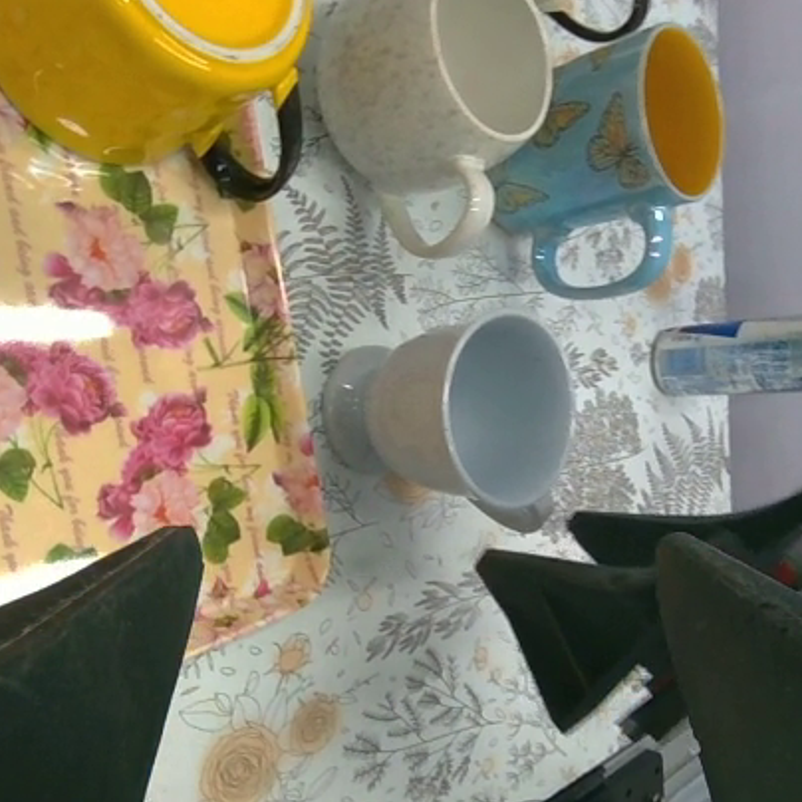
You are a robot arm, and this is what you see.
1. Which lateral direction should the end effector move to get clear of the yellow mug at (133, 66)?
right
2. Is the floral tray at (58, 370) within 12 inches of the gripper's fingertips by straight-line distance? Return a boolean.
true
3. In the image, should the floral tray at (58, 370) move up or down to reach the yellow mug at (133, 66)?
up
